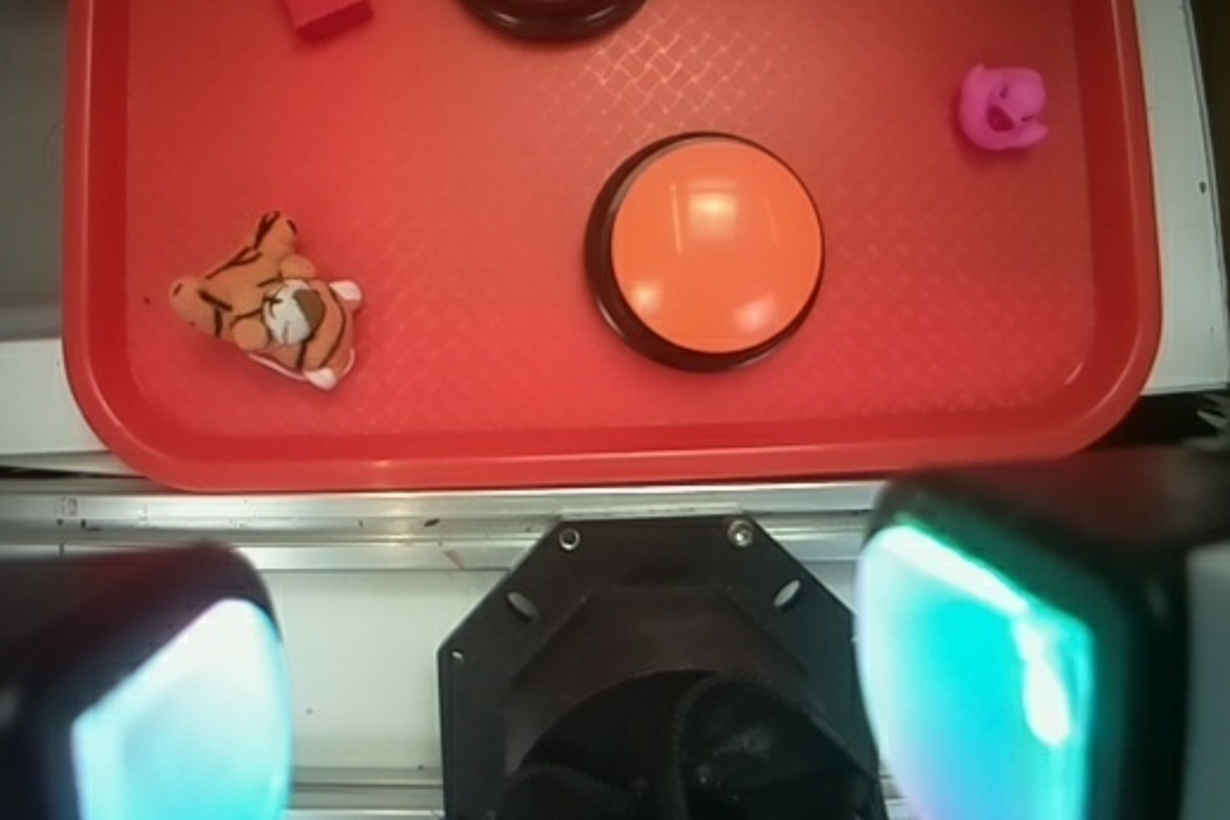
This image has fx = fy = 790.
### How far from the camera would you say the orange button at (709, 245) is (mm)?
250 millimetres

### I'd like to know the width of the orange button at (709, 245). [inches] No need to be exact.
3 inches

